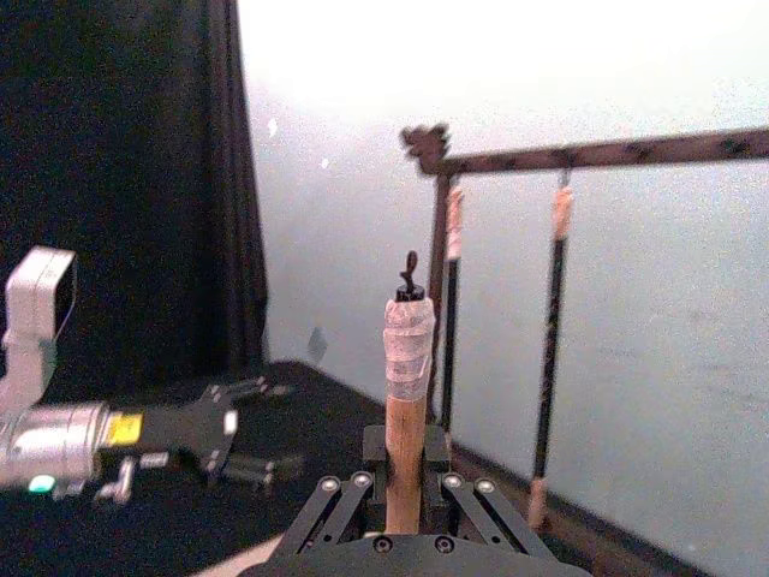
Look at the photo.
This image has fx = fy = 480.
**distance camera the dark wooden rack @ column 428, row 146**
365 millimeters

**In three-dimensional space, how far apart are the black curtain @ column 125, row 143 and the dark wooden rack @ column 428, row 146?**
739 millimeters

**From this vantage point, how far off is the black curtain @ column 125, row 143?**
873 millimeters

